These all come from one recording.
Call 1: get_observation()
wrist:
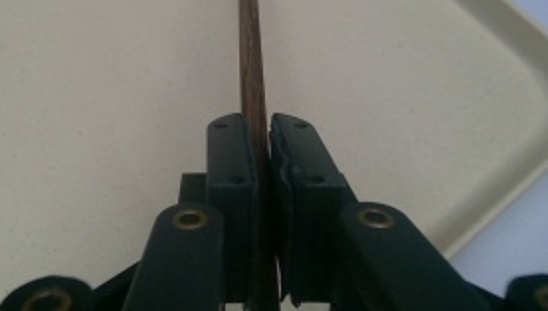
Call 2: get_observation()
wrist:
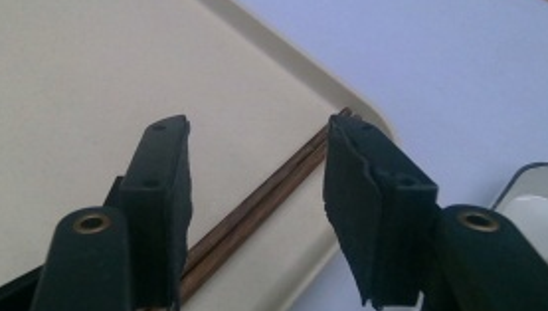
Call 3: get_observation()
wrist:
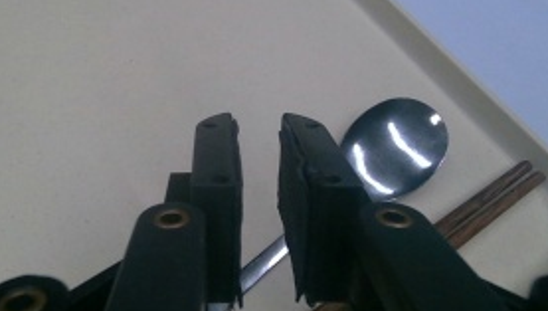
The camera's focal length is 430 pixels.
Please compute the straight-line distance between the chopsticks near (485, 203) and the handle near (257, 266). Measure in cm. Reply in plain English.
9.4 centimeters or so.
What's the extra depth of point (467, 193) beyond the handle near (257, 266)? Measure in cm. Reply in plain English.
Estimated 3.3 centimeters.
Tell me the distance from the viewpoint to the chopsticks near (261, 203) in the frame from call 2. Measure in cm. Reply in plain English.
I'd say 18.1 centimeters.
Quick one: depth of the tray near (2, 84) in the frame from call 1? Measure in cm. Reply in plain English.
Depth: 14.8 centimeters.
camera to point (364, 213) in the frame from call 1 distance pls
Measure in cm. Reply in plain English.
It's roughly 7.6 centimeters from the lens.
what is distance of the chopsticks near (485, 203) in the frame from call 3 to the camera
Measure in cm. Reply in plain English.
About 18.1 centimeters.
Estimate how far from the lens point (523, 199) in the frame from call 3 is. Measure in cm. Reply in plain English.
About 19.2 centimeters from the camera.
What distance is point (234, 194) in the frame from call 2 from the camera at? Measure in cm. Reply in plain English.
Looks like 18.5 centimeters.
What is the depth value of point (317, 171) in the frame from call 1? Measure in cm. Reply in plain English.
Somewhere near 8.3 centimeters.
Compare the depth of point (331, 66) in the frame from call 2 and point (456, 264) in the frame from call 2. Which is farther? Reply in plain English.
Point (331, 66) in the frame from call 2 is farther.
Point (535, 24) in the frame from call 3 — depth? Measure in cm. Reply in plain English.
Approximately 25.2 centimeters.
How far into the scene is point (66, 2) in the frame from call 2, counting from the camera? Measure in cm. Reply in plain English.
Maybe 21.8 centimeters.
